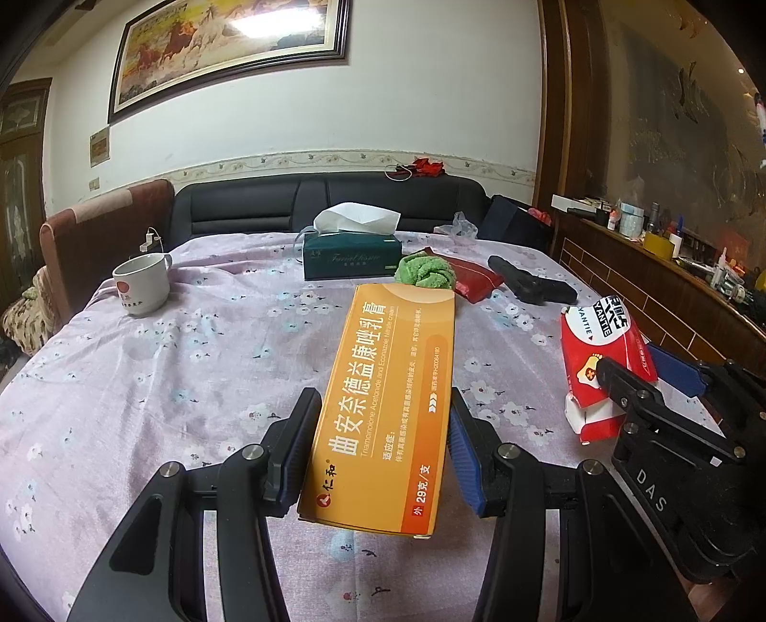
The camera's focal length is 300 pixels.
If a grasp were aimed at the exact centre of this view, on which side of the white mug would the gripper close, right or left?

right

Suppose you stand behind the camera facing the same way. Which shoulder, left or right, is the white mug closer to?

left

